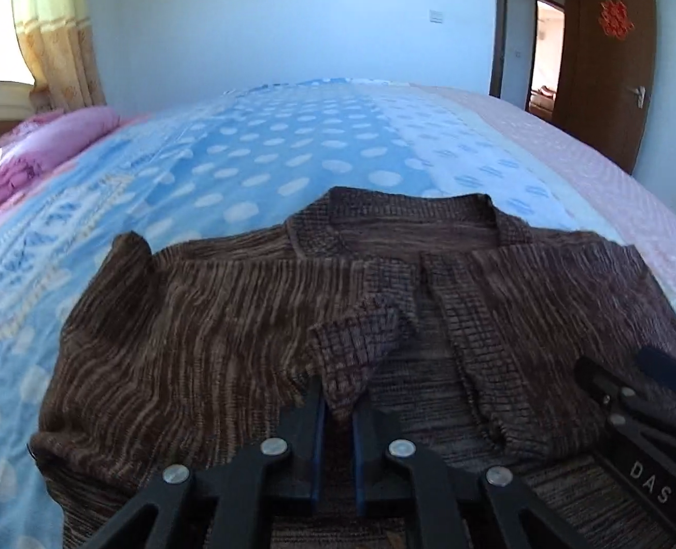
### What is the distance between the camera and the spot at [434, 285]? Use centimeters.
Approx. 16.8 cm.

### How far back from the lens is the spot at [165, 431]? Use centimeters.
Approx. 11.0 cm.

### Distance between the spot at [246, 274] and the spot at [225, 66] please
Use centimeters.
Approx. 208.2 cm.

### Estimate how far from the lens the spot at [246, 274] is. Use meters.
Approx. 0.186 m.

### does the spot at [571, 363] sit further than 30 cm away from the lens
No.

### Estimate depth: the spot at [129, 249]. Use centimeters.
Approx. 17.6 cm.

